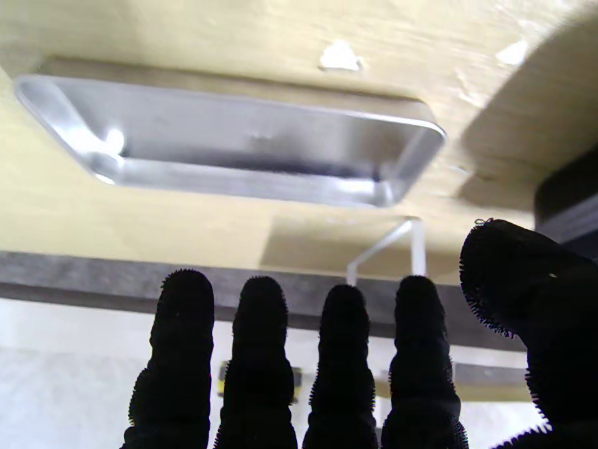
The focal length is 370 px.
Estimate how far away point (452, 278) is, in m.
0.601
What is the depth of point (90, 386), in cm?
47.5
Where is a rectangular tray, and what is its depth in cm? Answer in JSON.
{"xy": [162, 128], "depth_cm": 23.5}
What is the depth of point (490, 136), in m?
0.235
